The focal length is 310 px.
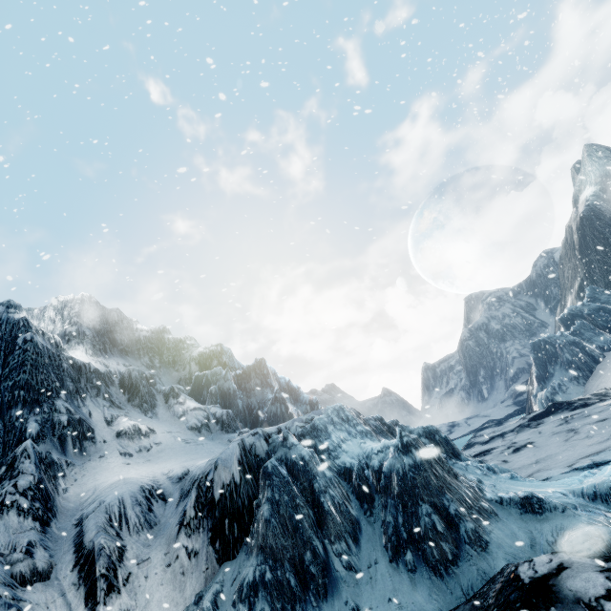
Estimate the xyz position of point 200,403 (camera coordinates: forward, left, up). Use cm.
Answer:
(2698, 923, -864)

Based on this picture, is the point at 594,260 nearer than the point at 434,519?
No

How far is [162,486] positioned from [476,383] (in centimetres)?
8368

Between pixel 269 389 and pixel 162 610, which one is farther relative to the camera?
pixel 269 389

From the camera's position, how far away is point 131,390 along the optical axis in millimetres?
23234

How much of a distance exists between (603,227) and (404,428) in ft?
175

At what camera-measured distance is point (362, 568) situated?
701 centimetres

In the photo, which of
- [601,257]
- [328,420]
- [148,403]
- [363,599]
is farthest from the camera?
[601,257]

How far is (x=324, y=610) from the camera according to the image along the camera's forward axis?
6.40 metres

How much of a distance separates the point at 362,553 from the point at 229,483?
402 cm

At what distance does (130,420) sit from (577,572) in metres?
21.9

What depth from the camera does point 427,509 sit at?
7227 mm

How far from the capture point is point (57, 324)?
3094cm

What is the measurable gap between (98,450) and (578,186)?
252 ft

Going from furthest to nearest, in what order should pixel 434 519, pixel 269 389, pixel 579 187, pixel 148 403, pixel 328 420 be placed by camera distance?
pixel 579 187 → pixel 269 389 → pixel 148 403 → pixel 328 420 → pixel 434 519

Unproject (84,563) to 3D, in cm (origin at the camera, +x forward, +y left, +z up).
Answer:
(746, 540, -631)

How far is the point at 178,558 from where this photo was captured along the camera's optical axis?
7961 millimetres

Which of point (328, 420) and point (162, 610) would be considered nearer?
point (162, 610)

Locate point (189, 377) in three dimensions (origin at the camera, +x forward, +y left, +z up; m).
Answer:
(30.47, 11.57, -7.19)

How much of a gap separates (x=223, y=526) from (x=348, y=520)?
135 inches

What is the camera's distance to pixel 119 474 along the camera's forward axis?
13.8 meters

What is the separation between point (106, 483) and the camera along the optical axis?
12570 mm

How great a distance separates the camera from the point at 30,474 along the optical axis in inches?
386
